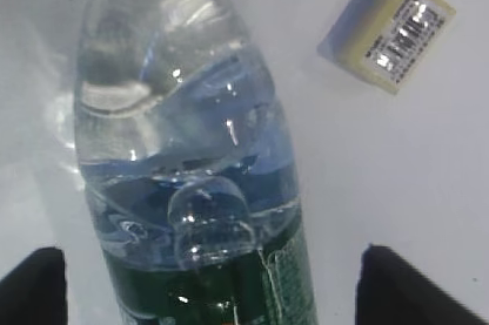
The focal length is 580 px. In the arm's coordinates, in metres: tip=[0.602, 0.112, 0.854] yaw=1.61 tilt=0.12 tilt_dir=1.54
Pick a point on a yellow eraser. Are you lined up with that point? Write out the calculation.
Yellow eraser: at (389, 31)
Spot straight below the gripper: (201, 228)
Gap right in the image ≈ 0.063 m
Gap up in the image ≈ 0.039 m
Image right, in the arm's axes = (cos(yaw), sin(yaw)) = (cos(1.61), sin(1.61)) = (-0.039, 0.999)
Image up, in the arm's axes = (-sin(yaw), cos(yaw)) = (-0.999, -0.039)
Move = gap right × image right + gap up × image up = 0.063 × (-0.039, 0.999) + 0.039 × (-0.999, -0.039) = (-0.041, 0.061) m
New position = tip + move = (0.602, 0.112) + (-0.041, 0.061) = (0.561, 0.173) m
Distance to move = √((-0.041)² + 0.061²) = 0.073 m
Lined up (within 0.02 m)? 0.073 ≥ 0.02, so no
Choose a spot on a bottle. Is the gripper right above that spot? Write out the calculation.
Bottle: at (192, 180)
Spot straight below the gripper: (201, 228)
Gap right in the image ≈ -0.003 m
Gap up in the image ≈ 0.012 m
Image right, in the arm's axes = (cos(yaw), sin(yaw)) = (cos(1.61), sin(1.61)) = (-0.039, 0.999)
Image up, in the arm's axes = (-sin(yaw), cos(yaw)) = (-0.999, -0.039)
Move = gap right × image right + gap up × image up = -0.003 × (-0.039, 0.999) + 0.012 × (-0.999, -0.039) = (-0.012, -0.003) m
New position = tip + move = (0.602, 0.112) + (-0.012, -0.003) = (0.590, 0.109) m
Distance to move = √((-0.012)² + (-0.003)²) = 0.012 m
Lined up (within 0.02 m)? 0.012 < 0.02, so yes
